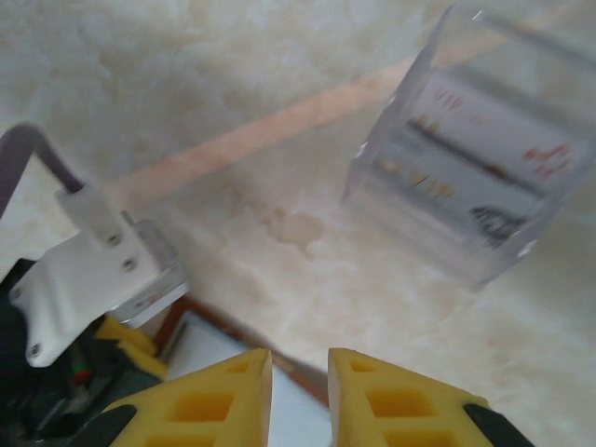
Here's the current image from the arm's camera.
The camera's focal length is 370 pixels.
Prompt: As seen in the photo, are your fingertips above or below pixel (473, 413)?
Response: above

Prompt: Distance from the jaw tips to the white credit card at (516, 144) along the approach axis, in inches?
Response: 4.8 in

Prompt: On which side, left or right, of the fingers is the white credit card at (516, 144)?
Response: right

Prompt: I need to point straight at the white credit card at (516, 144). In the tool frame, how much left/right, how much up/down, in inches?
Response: right by 4.5 in and up by 1.1 in

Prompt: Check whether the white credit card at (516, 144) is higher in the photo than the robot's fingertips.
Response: yes

